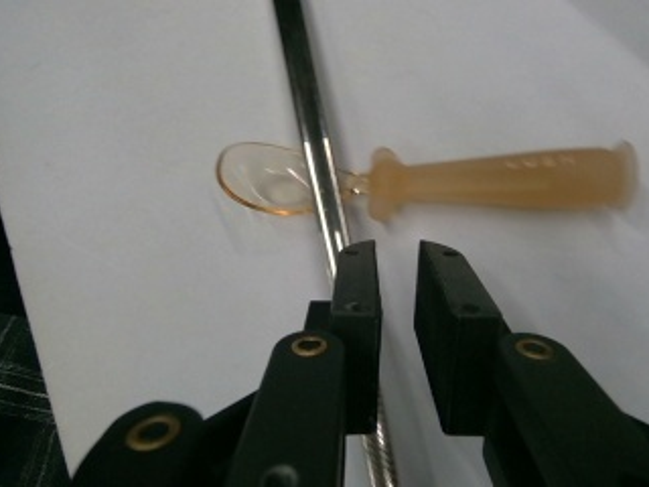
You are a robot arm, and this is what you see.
Operator: how far is it point (220, 264) to point (299, 23)
I need it in mm. A rough figure will do. Spell it out.
Robot: One hundred six millimetres
Operator: camera to point (479, 51) distance pls
I need it in mm. A rough figure will do. Spell it out.
Robot: One hundred sixty-three millimetres
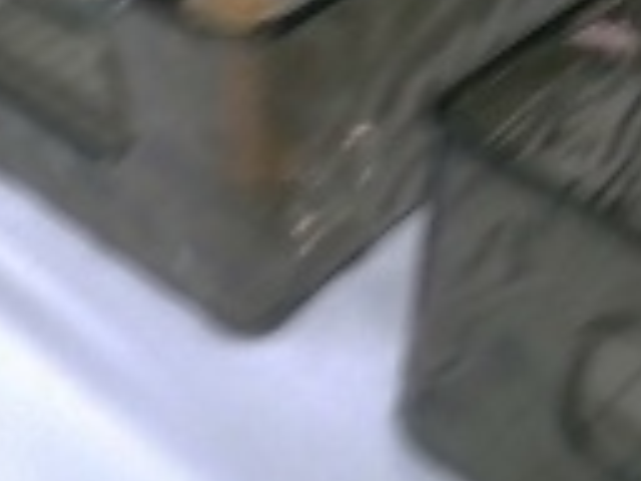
Operator: how far is it point (272, 393) to point (533, 383)
I need it in mm. A rough figure will do. Spell it out.
Robot: Sixty-one millimetres
Operator: camera to point (152, 132) distance pls
I need it in mm. A rough figure will do. Spell it out.
Robot: Two hundred eight millimetres
